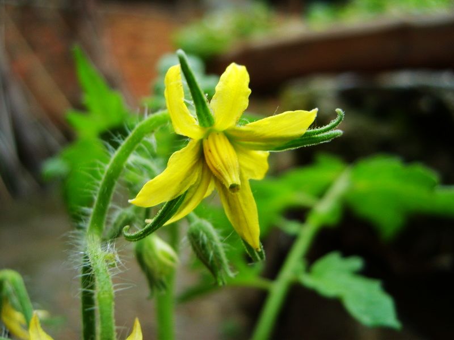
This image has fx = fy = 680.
how far away is the green leaf at (352, 289) from the camera in this shot
(in inches)
It's roughly 5.4 inches from the lens.
What size is the green sepal at (196, 93) along its longest edge? (in inches)
Around 0.4 inches, longest side.
